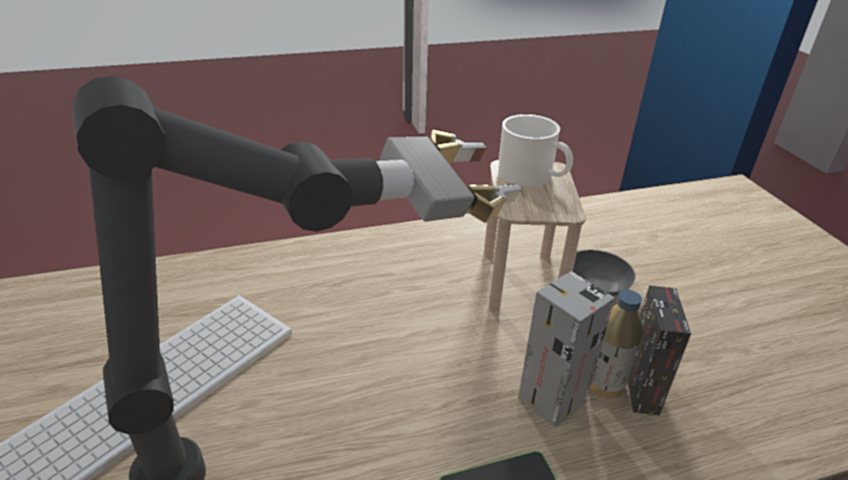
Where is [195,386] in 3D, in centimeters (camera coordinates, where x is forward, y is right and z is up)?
(84.4, -32.2, -20.6)

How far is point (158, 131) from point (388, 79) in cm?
421.2

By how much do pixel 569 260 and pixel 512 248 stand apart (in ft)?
0.746

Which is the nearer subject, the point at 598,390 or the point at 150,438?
the point at 150,438

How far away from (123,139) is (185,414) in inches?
19.07

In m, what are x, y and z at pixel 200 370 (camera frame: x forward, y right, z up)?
(0.868, -0.324, -0.189)

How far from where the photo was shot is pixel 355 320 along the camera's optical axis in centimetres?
98.7

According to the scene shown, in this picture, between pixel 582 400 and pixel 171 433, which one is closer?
pixel 171 433

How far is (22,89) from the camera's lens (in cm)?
419.7

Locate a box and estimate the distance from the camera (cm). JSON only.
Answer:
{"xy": [658, 350], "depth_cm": 77.4}

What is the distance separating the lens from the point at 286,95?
423.0 centimetres

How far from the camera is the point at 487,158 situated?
3.520 meters

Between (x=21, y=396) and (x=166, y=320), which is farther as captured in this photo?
(x=166, y=320)

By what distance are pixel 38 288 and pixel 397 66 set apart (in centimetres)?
405.1

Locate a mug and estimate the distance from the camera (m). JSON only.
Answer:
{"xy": [530, 153], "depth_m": 0.944}

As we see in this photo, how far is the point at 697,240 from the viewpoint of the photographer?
120.3cm

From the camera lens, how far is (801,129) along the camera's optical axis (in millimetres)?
3583

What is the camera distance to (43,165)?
10.880 ft

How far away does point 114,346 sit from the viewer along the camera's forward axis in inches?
23.16
